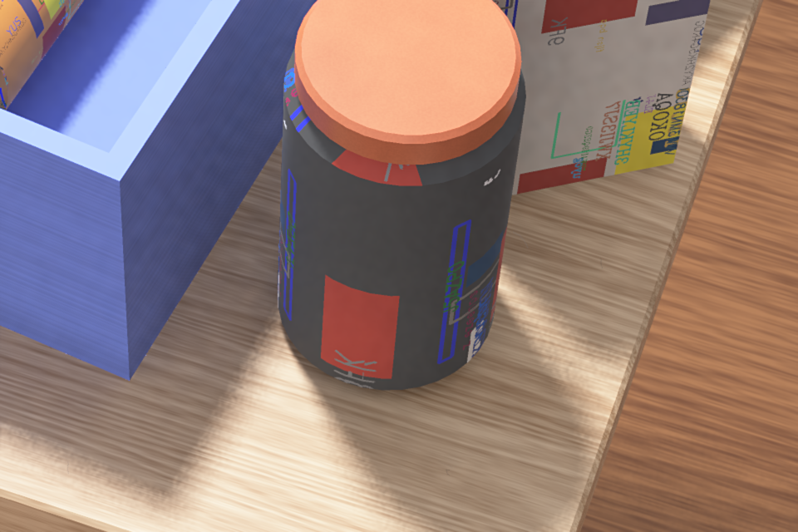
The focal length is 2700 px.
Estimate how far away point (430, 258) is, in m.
0.91
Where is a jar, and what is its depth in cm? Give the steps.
Location: (396, 184)
Edges: (281, 190), (510, 197)
Size in pixels = √((510 − 281)² + (197 − 190)²) = 229 px
Physical size ≈ 7.8 cm
Depth = focal length × physical size ÷ size in pixels = 2700 × 7.8 ÷ 229 = 92.0 cm
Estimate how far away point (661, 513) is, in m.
2.04
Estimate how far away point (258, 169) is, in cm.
102.7
